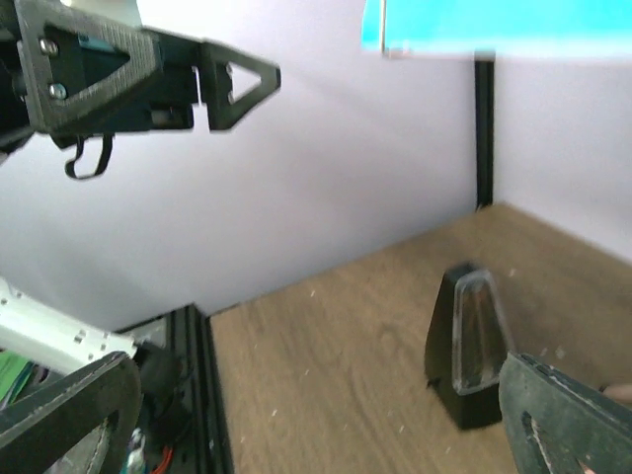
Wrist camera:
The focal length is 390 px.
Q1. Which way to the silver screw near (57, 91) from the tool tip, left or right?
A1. Left, I think.

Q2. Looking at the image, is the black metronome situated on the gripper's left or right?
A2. Confirmed: right.

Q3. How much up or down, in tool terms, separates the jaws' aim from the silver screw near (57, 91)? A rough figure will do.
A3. Go 2 inches up.

